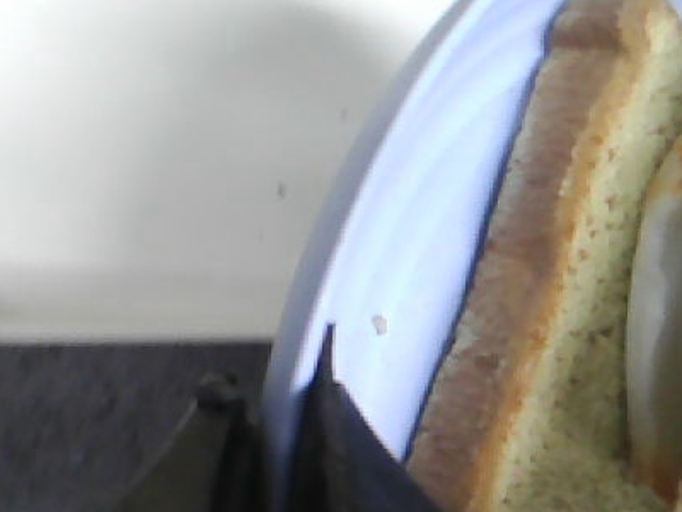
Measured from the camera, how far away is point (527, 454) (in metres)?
0.156

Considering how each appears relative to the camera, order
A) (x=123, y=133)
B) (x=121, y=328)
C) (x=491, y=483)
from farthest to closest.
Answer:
(x=123, y=133) → (x=121, y=328) → (x=491, y=483)

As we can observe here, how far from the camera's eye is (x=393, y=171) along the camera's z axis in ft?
0.477

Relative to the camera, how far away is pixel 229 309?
254 mm

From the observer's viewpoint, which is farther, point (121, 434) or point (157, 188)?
point (157, 188)

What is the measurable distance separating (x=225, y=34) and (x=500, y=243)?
0.157m

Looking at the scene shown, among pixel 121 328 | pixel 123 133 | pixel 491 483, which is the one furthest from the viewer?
pixel 123 133

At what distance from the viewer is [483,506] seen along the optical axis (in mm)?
152

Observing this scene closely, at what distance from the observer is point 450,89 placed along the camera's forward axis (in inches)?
6.16

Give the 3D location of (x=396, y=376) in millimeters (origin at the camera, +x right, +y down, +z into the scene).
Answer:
(10, 23, 160)

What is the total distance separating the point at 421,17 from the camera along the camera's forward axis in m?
0.369

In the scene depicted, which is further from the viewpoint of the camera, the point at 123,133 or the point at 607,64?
the point at 123,133

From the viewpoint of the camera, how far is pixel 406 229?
15.7cm

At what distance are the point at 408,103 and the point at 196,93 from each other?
0.167m

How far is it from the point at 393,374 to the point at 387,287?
17mm

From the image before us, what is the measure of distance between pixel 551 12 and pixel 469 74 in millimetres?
26

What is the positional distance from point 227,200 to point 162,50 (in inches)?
2.06

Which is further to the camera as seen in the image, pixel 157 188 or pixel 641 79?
pixel 157 188

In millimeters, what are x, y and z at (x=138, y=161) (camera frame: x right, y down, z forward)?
(-61, -28, 248)

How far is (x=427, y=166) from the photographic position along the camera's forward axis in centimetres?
15.9

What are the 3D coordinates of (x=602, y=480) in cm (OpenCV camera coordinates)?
(5.0, 4.3, 16.5)

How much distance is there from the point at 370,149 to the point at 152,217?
5.66 inches

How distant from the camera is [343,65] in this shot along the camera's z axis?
326mm
